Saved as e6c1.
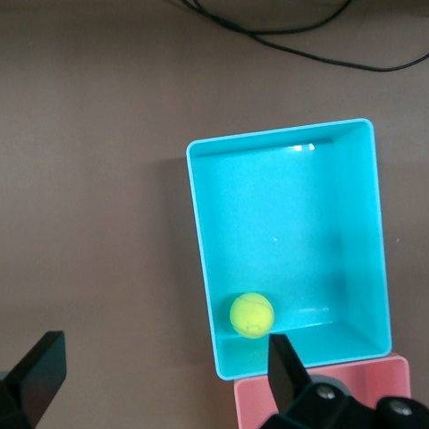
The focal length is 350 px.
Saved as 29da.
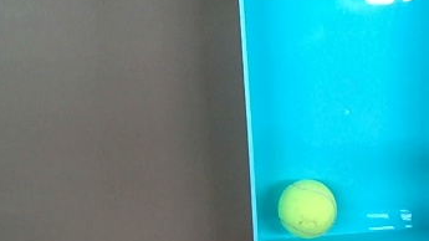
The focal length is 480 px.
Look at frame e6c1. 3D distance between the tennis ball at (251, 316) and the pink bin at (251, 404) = 0.179 m
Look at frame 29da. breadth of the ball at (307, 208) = 0.064 m
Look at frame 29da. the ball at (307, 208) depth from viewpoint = 0.523 m
